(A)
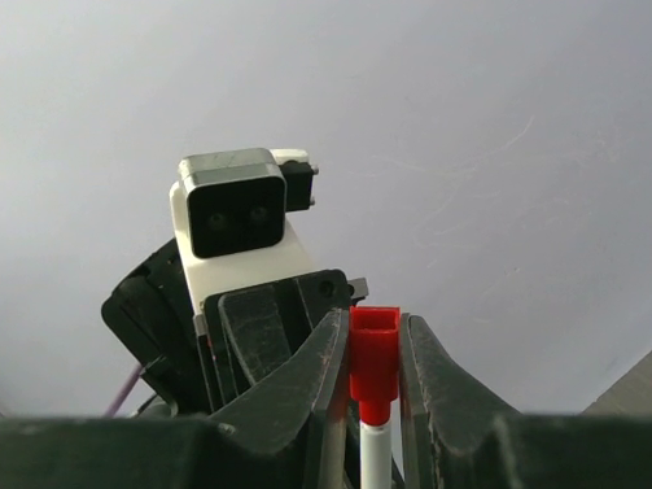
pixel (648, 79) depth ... 65.7 centimetres
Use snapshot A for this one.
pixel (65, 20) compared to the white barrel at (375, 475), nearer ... the white barrel at (375, 475)
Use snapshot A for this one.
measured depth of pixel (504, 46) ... 65.8 centimetres
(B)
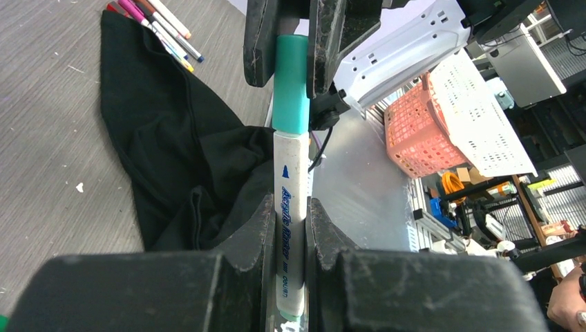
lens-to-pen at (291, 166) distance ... 10.4 centimetres
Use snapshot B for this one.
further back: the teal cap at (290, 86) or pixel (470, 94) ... pixel (470, 94)
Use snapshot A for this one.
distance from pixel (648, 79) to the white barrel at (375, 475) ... 68.7 centimetres
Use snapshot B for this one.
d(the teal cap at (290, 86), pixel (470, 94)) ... 79.5 centimetres
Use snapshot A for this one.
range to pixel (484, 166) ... 67.6 centimetres
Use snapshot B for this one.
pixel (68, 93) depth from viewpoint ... 34.0 centimetres
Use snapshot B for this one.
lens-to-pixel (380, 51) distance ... 44.0 centimetres
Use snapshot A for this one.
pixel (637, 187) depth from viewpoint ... 67.3 centimetres
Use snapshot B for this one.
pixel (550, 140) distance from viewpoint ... 375.9 centimetres
